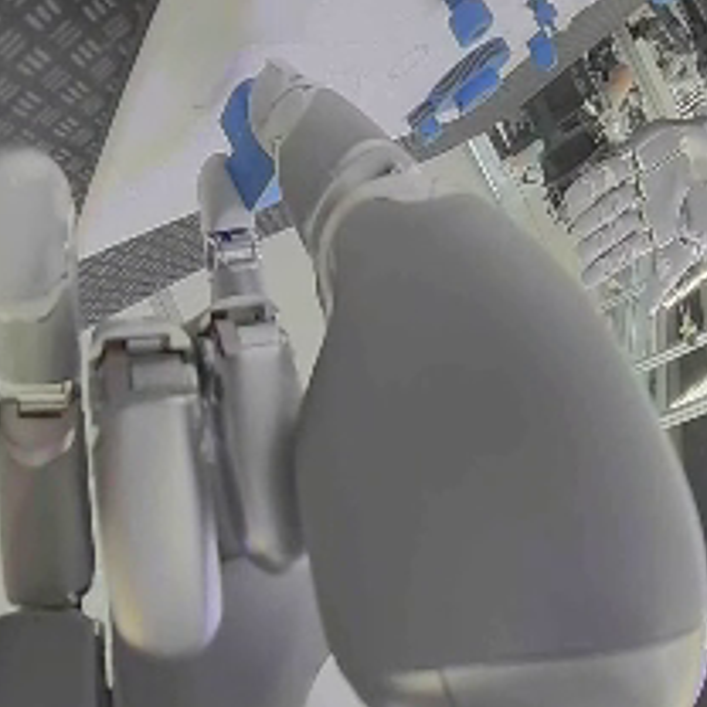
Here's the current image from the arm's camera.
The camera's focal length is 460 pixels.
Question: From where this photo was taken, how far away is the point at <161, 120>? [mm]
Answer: 120 millimetres

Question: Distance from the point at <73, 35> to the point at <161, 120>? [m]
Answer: 0.043 metres

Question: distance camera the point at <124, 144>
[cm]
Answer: 11.9 centimetres

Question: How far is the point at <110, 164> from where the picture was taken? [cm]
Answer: 12.5 centimetres

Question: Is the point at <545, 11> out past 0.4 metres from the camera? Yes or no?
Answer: no

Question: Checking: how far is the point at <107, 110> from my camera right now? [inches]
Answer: 4.2 inches

